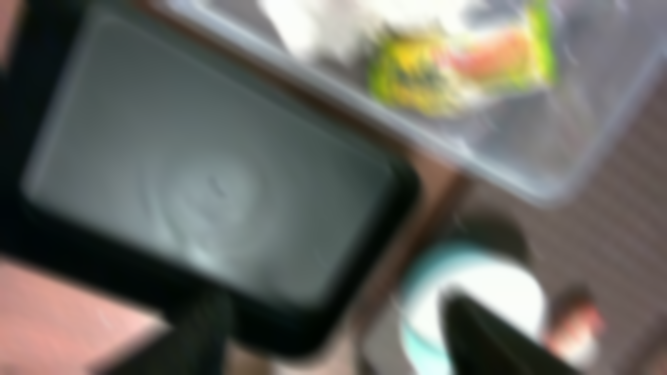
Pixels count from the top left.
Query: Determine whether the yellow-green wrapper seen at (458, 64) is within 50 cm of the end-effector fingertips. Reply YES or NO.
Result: YES.
